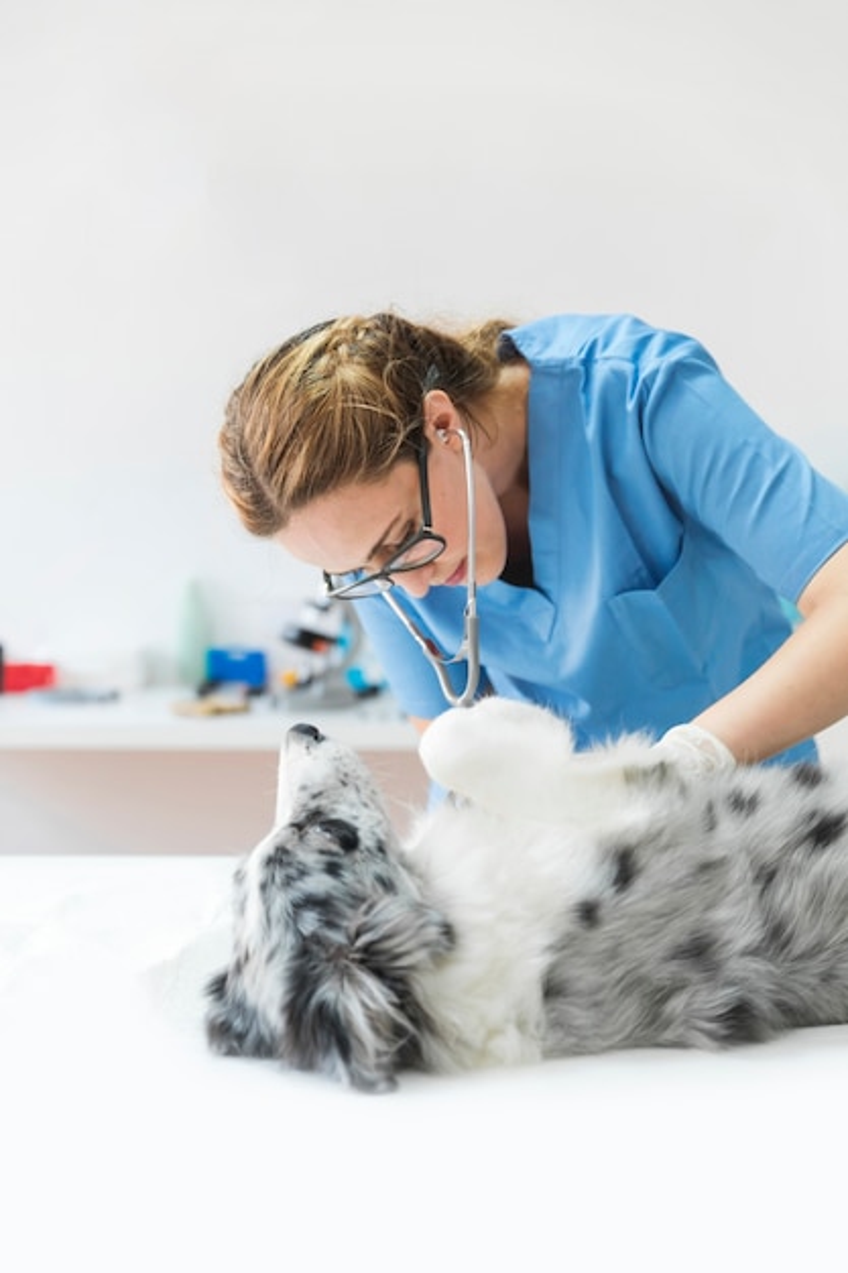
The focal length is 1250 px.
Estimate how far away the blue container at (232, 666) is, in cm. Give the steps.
Edges: (204, 669), (268, 670)
True size ≈ 17.2 cm
Size in pixels = √((268 - 204)² + (670 - 669)²) = 64 px
Distance from the camera = focal length · true size / size in pixels = 1250 · 17.2 / 64 = 335.9 cm
